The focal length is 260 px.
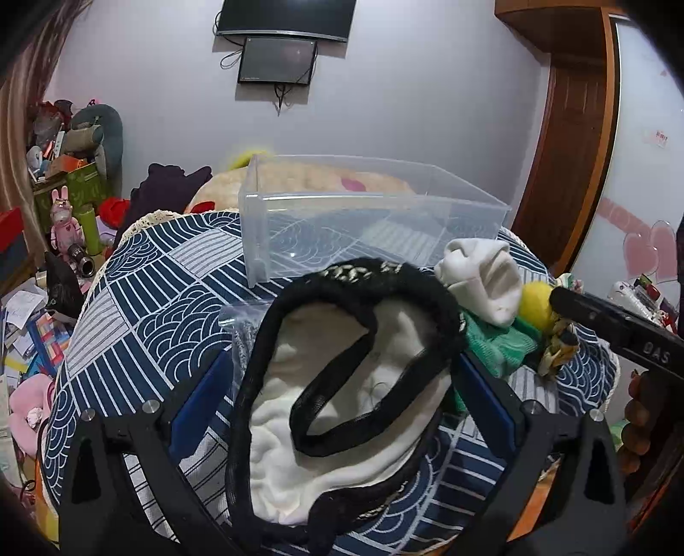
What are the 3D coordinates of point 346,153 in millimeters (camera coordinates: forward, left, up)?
(1489, -24, 752)

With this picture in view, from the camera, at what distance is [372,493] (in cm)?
7.7

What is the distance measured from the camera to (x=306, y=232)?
189 mm

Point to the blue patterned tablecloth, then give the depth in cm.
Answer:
(141, 325), 15.5 cm

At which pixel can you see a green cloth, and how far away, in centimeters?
[500, 347], 14.0 centimeters

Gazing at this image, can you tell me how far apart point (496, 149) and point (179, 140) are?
7.335 ft

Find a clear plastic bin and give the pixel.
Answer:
(368, 227)

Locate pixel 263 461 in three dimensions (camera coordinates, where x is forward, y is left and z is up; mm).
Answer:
(82, 31, -73)

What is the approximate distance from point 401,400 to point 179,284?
201 mm

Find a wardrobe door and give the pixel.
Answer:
(569, 128)

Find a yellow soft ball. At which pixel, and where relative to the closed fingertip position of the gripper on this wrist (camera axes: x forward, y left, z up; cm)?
[537, 306], offset (2.7, -14.7, 1.2)

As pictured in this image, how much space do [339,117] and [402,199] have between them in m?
1.447

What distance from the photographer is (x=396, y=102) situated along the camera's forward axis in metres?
1.344

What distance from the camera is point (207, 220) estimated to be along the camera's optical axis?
0.969 feet

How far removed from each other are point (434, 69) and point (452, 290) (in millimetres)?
1804

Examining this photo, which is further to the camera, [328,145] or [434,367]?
[328,145]

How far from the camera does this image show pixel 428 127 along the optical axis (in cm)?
147.9

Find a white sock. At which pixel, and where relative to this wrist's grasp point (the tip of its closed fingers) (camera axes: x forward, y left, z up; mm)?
(483, 278), offset (26, -94, 33)

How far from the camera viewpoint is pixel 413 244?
223 mm

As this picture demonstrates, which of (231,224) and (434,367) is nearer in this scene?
(434,367)

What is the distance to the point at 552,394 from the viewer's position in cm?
13.0

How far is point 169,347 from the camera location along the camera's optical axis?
0.147 m

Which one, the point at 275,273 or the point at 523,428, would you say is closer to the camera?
the point at 523,428
